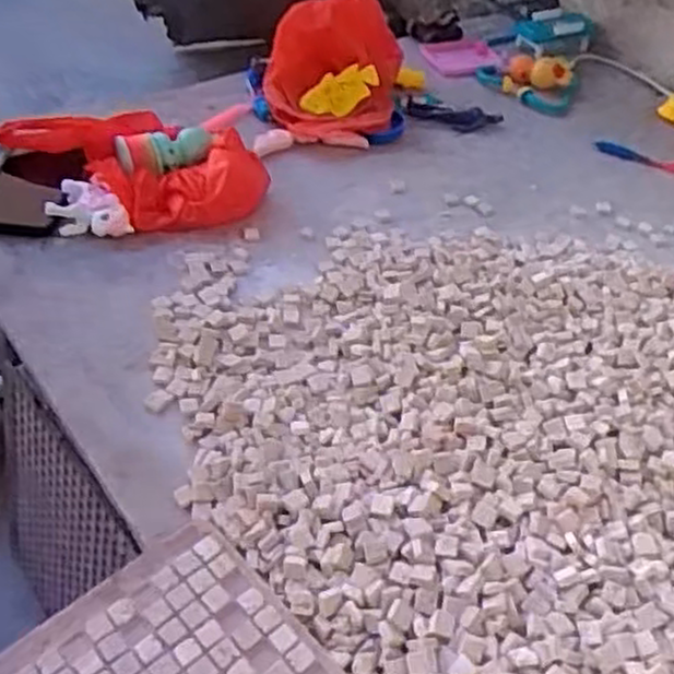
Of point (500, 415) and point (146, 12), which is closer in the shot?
point (500, 415)

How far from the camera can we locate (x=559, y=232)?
3.192ft

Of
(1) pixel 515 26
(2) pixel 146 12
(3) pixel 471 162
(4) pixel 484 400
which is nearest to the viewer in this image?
(4) pixel 484 400

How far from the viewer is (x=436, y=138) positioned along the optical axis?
3.537ft

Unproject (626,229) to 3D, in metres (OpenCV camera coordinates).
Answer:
(0.342, -0.126, 1.009)

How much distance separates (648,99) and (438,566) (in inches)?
34.58

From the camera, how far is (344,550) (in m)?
0.609

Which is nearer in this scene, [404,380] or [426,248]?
[404,380]

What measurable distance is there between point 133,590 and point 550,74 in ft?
3.006

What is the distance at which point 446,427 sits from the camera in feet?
2.296

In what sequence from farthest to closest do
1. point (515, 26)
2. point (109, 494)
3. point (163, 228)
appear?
point (515, 26), point (163, 228), point (109, 494)

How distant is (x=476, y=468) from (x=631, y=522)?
12.2 cm

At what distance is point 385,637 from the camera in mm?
561

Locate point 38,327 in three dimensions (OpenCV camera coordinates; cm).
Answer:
(-25.7, -0.9, 74.7)

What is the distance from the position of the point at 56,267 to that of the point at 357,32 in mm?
477

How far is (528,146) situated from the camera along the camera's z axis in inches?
43.48

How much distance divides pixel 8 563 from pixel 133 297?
1.848ft

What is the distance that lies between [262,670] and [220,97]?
72.2 cm

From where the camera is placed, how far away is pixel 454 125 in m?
1.099

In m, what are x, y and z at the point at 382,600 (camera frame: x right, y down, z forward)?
(0.031, 0.176, 0.578)

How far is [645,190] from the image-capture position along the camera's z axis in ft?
3.458

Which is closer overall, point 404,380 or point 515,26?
point 404,380

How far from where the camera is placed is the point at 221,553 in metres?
0.611
